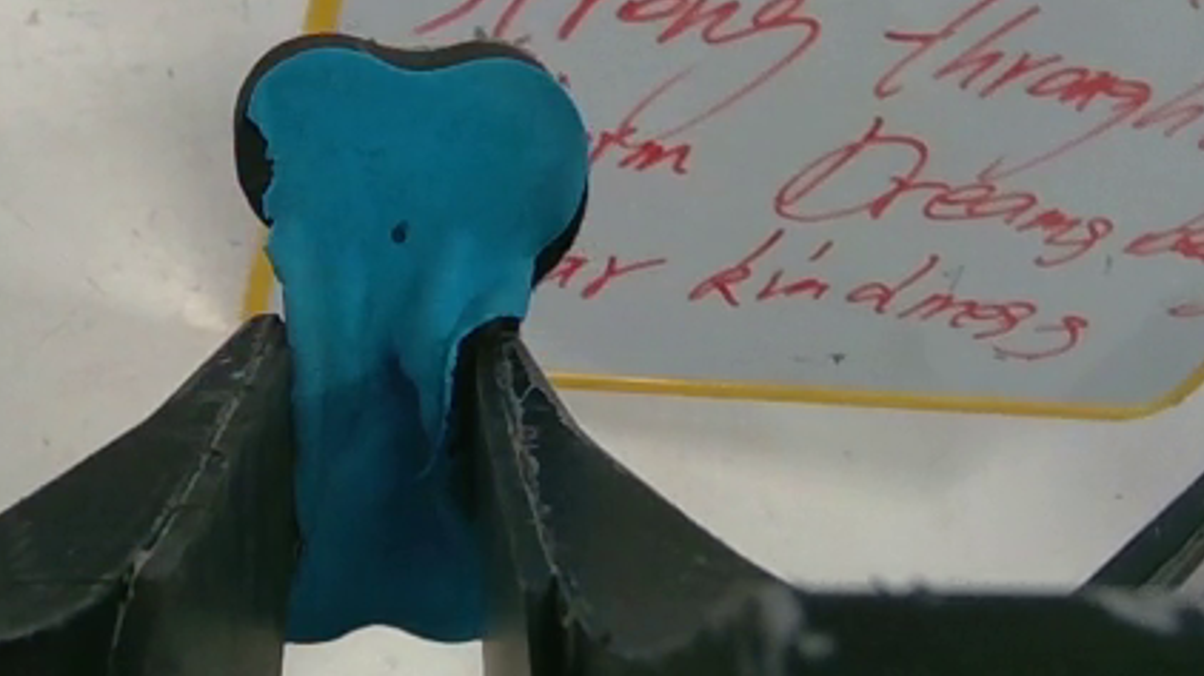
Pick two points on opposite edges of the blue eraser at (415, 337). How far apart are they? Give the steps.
True size: about 6.7 cm
Edge pixels: (410, 54), (421, 638)
Size in pixels = sqrt((421 - 410)^2 + (638 - 54)^2) = 584 px
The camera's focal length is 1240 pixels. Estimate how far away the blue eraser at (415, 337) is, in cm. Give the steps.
Distance from the camera = focal length * true size / size in pixels = 1240 * 6.7 / 584 = 14.2 cm
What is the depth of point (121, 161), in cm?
31.7
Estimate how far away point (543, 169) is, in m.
0.132
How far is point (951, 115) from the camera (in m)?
0.304
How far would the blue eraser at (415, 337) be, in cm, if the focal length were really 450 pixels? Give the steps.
Distance from the camera = focal length * true size / size in pixels = 450 * 6.7 / 584 = 5.2 cm
